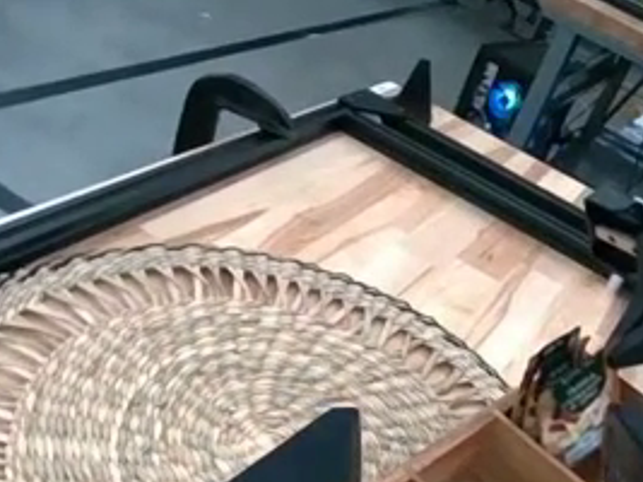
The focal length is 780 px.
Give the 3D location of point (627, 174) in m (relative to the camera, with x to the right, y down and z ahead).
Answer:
(1.201, -0.262, 2.972)

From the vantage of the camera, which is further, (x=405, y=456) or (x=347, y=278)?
(x=347, y=278)

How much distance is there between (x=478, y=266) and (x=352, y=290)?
142mm

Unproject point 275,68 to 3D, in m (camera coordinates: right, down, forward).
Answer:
(-0.168, -0.673, 3.195)

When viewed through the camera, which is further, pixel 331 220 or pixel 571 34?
pixel 571 34

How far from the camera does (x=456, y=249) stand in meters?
0.665

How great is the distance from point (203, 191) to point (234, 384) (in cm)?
21.7

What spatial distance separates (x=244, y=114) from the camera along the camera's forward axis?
707mm

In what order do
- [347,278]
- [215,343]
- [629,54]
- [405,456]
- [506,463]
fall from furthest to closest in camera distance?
[629,54], [347,278], [215,343], [405,456], [506,463]

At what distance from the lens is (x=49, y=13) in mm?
3000

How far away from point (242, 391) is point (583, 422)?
0.635ft

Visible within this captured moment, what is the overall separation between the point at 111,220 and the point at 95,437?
195mm

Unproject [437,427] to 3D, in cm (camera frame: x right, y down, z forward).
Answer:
(7.1, 11.3, 46.3)

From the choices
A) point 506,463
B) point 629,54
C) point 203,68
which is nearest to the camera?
point 506,463

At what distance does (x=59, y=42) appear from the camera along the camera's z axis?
9.226ft

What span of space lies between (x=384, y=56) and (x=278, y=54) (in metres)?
0.626

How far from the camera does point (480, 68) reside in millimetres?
2691

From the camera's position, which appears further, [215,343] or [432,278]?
[432,278]

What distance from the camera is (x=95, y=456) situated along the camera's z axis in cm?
37.9

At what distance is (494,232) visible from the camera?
0.717 m

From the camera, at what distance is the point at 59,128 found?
2334 millimetres

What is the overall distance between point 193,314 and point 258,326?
40 mm

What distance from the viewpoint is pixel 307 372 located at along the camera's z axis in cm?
47.3
